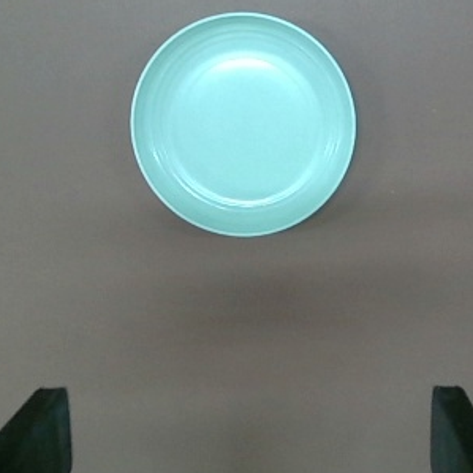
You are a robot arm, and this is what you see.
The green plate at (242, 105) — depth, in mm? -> 552mm
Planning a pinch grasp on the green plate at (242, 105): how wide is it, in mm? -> 195mm
